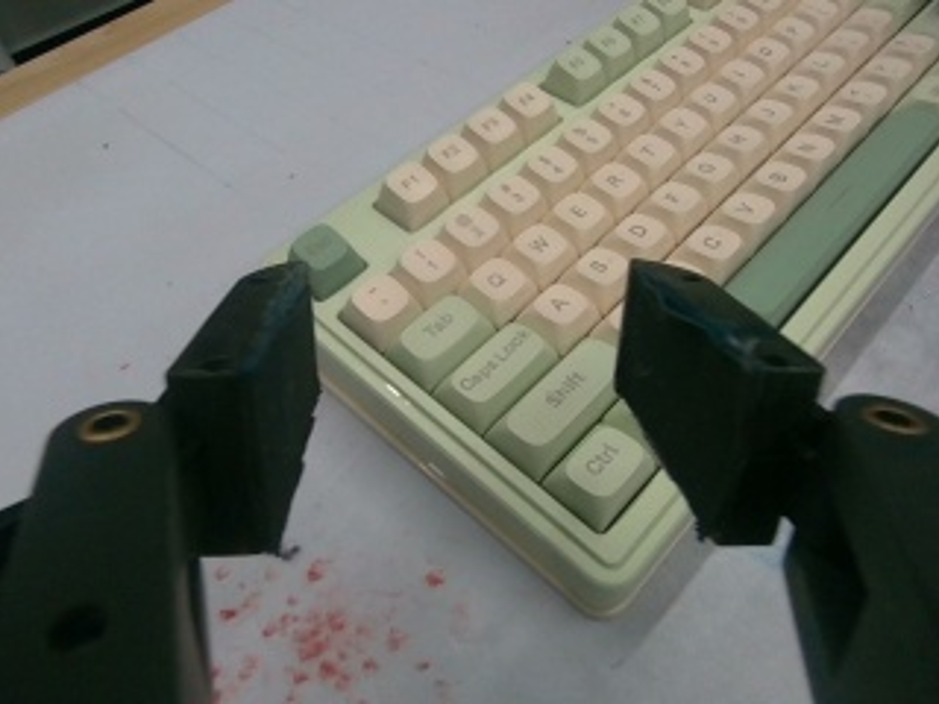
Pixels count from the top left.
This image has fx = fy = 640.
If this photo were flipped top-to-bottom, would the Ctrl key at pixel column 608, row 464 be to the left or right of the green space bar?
Left
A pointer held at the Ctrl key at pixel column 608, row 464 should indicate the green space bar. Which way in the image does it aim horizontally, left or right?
Right
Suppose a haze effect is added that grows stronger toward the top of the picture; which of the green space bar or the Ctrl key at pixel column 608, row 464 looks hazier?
The green space bar
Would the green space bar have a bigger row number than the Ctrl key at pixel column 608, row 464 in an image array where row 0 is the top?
No
